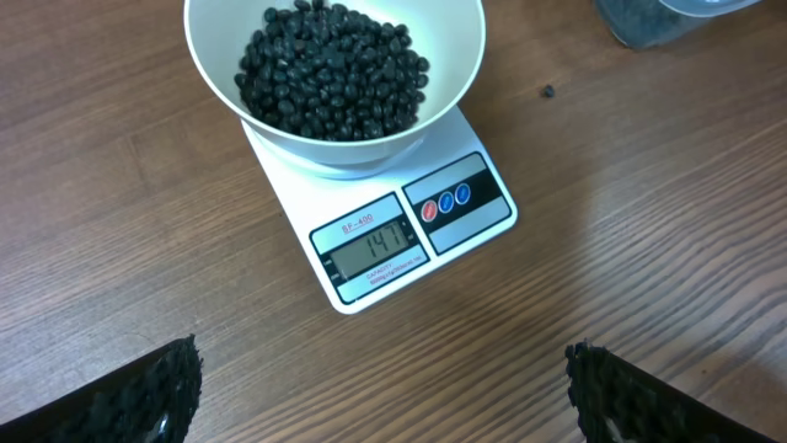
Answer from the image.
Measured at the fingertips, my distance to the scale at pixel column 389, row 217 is 188 mm.
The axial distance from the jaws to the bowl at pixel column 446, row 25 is 227 mm.
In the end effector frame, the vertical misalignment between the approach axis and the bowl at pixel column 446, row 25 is 74 mm up.
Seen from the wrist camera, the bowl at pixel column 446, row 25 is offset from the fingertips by 35 mm right.
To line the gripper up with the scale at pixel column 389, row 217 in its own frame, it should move 4 mm left and 48 mm down.
